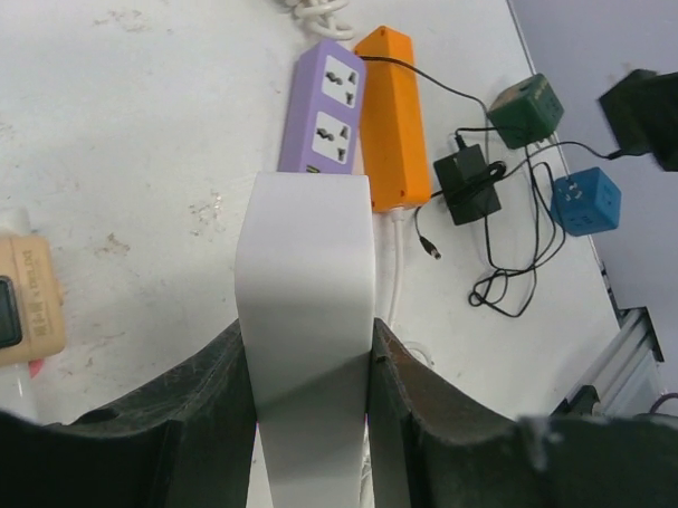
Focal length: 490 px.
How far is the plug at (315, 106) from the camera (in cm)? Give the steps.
Actual size ≈ 5.8 cm
Endpoints: (289, 103), (360, 113)
Apparent size = √((360 - 289)² + (113 - 103)²) = 72 px
Distance from the camera = focal length · actual size / apparent size = 490 · 5.8 / 72 = 39.5 cm
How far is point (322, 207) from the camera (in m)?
0.109
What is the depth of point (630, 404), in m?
0.676
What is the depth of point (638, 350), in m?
0.709
